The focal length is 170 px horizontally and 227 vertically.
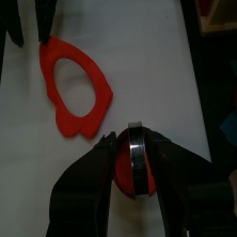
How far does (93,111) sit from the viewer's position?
20.7 centimetres

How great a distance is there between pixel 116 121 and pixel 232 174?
0.448 feet

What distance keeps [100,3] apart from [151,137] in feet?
0.683

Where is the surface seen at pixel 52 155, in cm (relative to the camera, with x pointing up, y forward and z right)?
(-3.4, 20.9, -8.2)

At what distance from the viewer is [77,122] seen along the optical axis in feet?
0.676

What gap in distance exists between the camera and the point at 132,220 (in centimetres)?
18.4

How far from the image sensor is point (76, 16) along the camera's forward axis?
26.3cm

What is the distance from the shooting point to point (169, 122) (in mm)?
206

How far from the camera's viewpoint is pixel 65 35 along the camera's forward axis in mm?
256

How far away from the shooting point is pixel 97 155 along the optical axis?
10.1cm

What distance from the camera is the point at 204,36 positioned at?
0.229 m

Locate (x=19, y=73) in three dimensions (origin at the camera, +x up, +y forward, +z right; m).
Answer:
(0.050, 0.247, -0.146)

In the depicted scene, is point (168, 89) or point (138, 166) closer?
point (138, 166)

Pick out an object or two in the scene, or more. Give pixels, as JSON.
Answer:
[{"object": "red dough disc", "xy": [123, 170]}]

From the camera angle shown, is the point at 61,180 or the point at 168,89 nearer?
the point at 61,180

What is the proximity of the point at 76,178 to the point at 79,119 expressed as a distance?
13.2 cm

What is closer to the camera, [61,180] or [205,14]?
[61,180]

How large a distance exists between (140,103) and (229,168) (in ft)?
0.387
